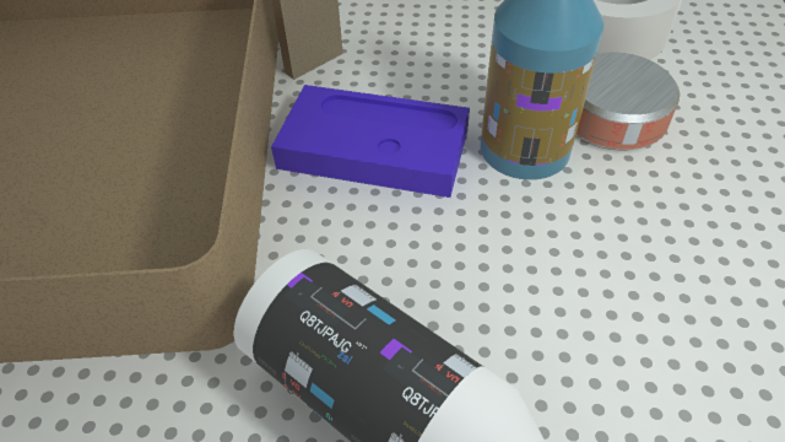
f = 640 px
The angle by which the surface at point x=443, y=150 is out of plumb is 90 deg.
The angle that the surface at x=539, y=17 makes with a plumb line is 34 deg.
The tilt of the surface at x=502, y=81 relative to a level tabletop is 90 deg.
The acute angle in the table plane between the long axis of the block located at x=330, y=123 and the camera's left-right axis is 14 deg.
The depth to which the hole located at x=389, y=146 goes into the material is 3 mm.
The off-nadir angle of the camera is 41 deg.
